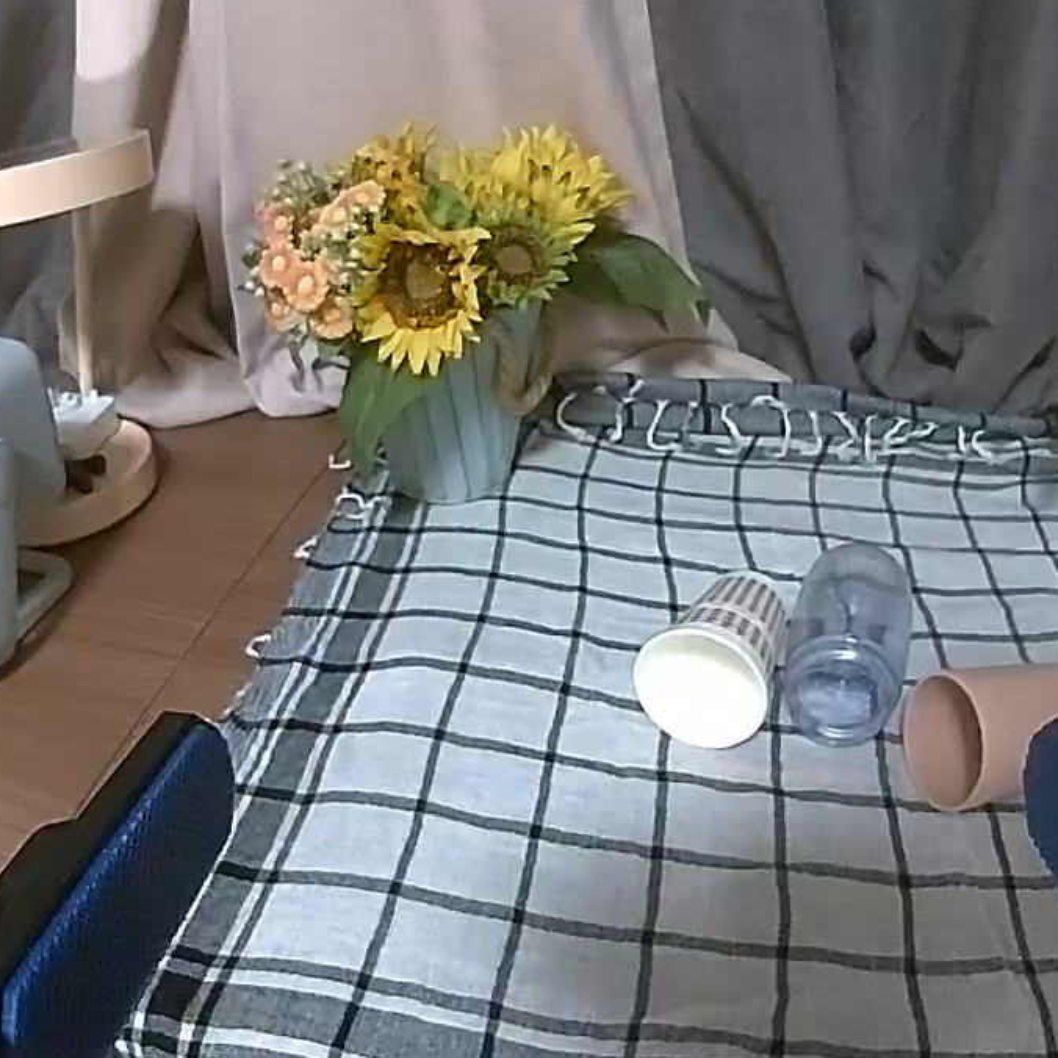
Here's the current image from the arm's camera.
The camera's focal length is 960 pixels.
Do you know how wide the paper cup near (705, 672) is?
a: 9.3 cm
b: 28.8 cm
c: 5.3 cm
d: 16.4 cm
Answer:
a
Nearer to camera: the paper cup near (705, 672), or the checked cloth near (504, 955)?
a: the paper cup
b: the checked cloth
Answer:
b
